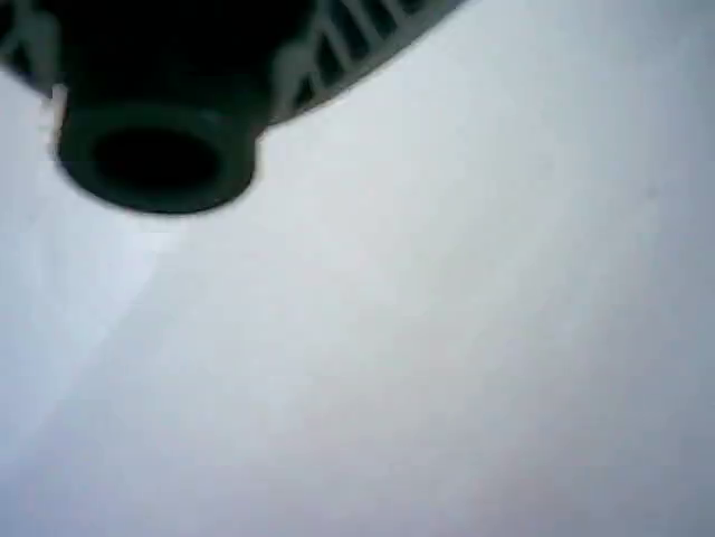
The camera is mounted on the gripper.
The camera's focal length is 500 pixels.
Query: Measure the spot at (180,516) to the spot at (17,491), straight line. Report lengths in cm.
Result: 7.9
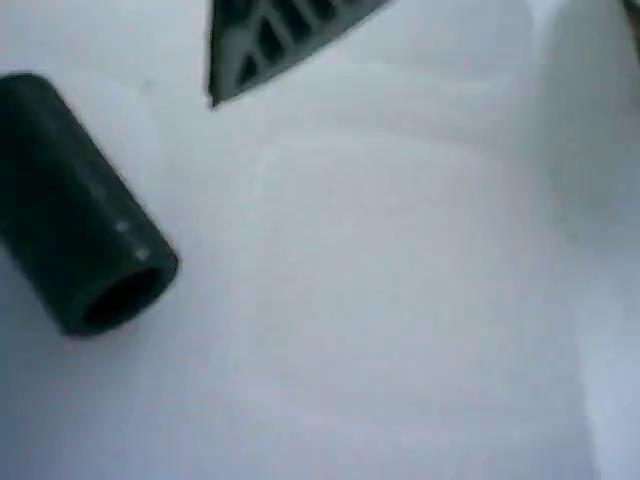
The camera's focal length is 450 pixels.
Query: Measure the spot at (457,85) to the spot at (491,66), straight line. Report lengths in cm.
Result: 1.2
